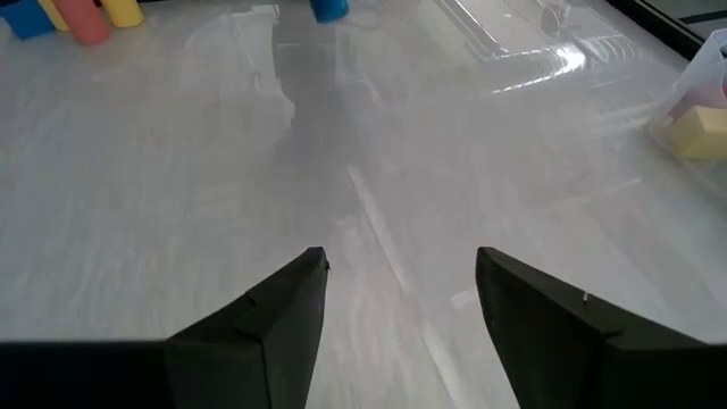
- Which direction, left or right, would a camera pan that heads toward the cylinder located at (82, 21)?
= left
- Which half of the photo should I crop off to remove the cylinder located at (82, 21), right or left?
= left
